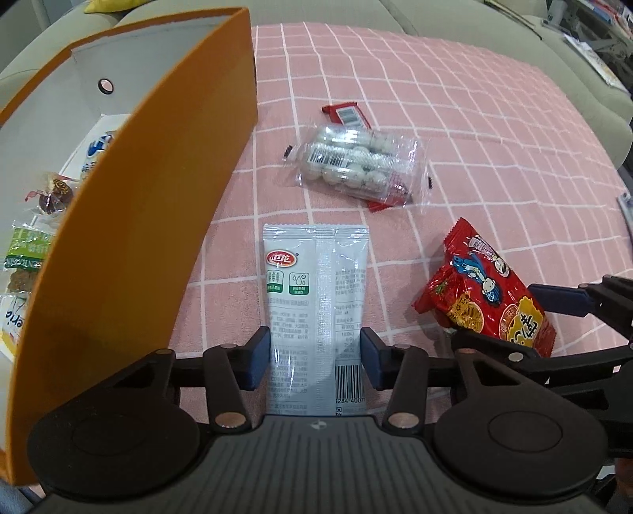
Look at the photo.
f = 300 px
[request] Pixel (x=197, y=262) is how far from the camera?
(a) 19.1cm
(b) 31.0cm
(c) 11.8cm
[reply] a
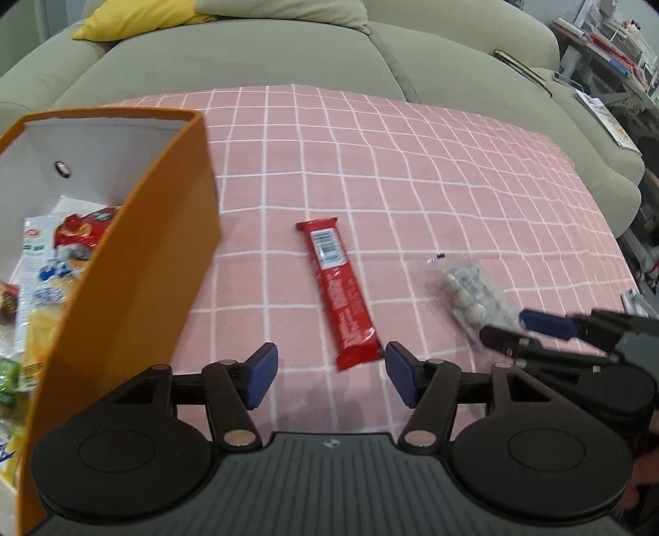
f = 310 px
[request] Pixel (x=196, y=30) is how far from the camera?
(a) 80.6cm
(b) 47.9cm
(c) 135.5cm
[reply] b
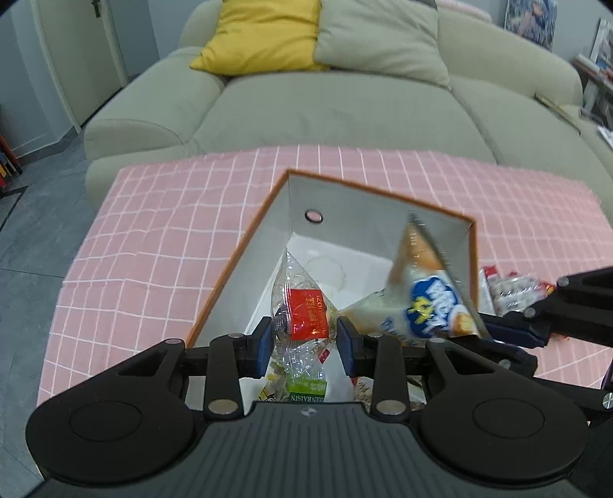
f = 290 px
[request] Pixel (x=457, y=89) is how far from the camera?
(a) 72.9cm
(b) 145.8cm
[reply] a
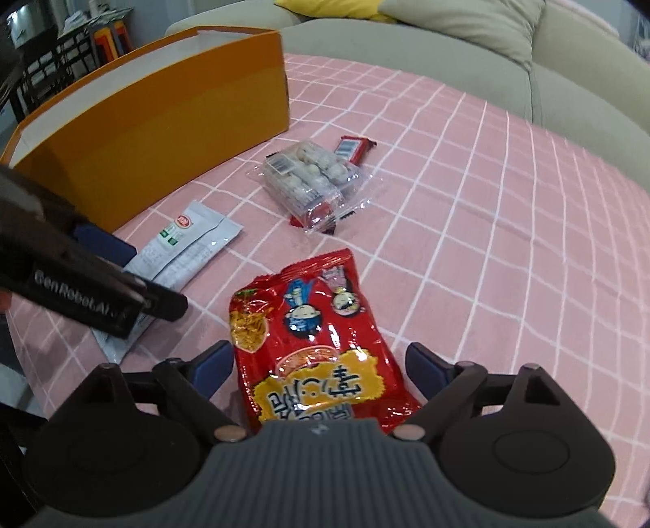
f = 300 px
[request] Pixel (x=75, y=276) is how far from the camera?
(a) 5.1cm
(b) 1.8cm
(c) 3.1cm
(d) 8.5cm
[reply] d
